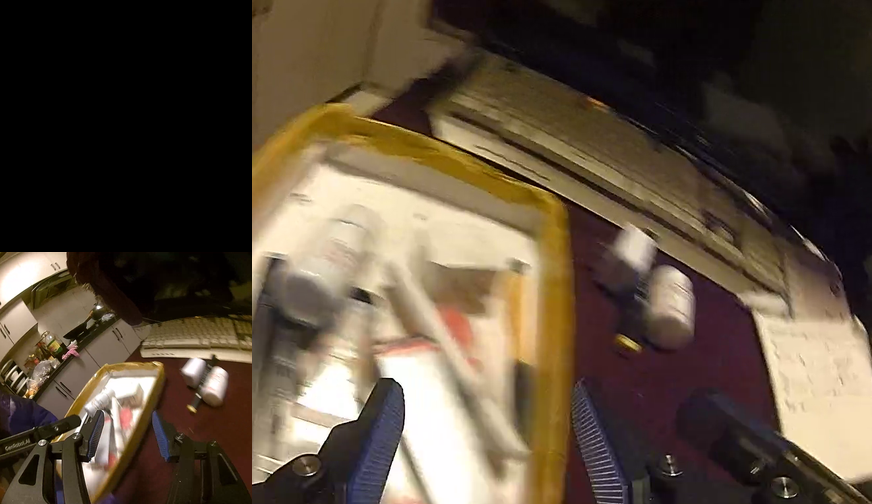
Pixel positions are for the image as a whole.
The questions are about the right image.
[request] please estimate depth for the white tray @ column 554, row 271
Roughly is fine.
[reply] approx. 10 inches
[request] the point at column 317, row 357 further than 3 inches from cam
Yes or no?
[reply] yes
[request] Could you estimate how far the point at column 344, row 88 is from the camera? Roughly is fine.
[reply] approx. 55 inches
